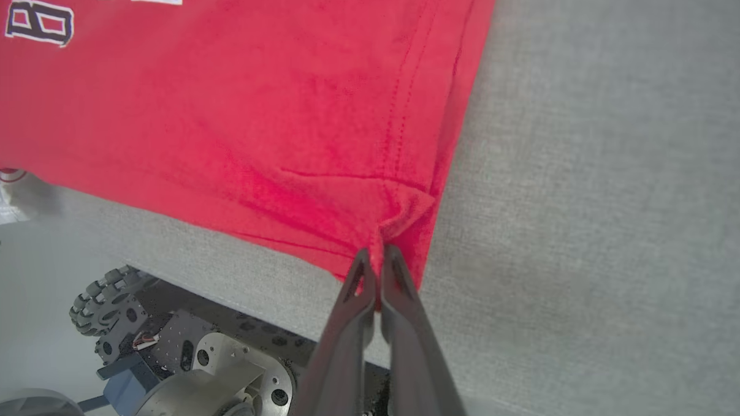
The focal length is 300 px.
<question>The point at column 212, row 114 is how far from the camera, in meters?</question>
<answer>0.164m</answer>
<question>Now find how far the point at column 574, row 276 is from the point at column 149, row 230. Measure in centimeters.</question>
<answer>24.7cm</answer>
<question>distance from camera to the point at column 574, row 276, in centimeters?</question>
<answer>11.7cm</answer>
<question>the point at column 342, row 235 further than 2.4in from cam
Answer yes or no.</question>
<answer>yes</answer>
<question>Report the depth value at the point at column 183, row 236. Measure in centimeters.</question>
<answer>19.0cm</answer>
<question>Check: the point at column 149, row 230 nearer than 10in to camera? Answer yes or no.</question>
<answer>yes</answer>
